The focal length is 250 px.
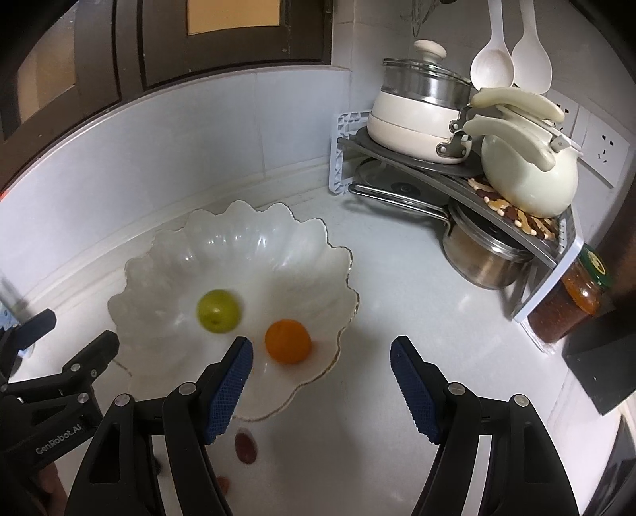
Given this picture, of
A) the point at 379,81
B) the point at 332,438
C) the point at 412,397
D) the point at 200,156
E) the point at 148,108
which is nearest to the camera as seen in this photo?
the point at 412,397

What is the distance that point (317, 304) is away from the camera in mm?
271

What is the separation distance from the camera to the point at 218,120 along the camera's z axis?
0.971 ft

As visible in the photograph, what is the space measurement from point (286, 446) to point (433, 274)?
0.296 meters

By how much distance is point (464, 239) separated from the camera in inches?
11.77

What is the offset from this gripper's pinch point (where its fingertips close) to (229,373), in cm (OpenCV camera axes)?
(-3.6, 0.1, -4.8)

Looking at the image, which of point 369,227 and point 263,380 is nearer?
point 263,380

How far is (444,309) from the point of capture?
0.970 ft

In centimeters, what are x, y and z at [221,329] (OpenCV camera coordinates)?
(-11.0, 6.2, 24.9)

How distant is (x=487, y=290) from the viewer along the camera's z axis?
0.318 m

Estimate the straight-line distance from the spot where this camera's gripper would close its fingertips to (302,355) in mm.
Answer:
101

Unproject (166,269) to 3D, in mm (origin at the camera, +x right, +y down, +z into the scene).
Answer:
(-209, -5, 284)

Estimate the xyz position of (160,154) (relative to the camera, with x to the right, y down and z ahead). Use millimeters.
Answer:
(-241, -177, 277)

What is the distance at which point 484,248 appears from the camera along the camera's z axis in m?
0.274

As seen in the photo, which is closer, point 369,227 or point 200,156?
point 200,156

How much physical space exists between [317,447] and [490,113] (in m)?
0.440

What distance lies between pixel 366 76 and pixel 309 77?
12.9cm

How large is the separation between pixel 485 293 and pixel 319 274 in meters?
0.255

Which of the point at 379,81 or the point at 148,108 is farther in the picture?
the point at 379,81

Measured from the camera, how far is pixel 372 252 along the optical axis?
36.2 cm

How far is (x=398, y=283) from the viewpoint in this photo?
1.061 ft

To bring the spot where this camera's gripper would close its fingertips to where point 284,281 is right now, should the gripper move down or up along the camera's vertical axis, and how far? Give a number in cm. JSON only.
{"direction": "up", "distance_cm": 2.6}

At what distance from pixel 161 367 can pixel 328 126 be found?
0.470 m

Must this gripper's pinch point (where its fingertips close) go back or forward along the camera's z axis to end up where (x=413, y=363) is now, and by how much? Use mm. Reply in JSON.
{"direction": "back", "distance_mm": 47}

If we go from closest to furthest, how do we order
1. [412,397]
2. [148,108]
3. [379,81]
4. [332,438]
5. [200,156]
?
[412,397] → [332,438] → [148,108] → [200,156] → [379,81]

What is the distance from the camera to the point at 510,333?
26.6cm

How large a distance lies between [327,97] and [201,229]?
0.319 meters
